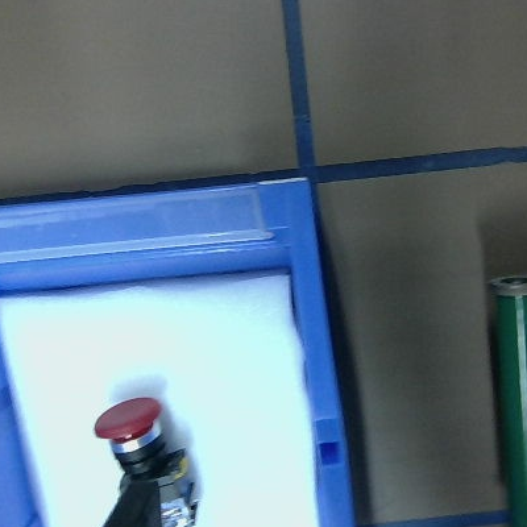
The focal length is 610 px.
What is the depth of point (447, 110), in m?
0.36
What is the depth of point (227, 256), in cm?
31.5
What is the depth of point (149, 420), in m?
0.33
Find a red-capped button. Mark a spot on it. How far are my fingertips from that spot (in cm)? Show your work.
Where the fingertips would meet: pixel (352, 493), depth ≈ 16.0 cm
Red-capped button: pixel (131, 419), depth ≈ 32.8 cm
Forward = object depth − fingertip depth = 32.8 − 16.0 = 16.8 cm
Right of the fingertips ≈ -10.6 cm
Down from the fingertips ≈ 2.1 cm
Straight-line distance = √(forward² + right² + down²) = √(16.8² + (-10.6)² + 2.1²) = 20.0 cm
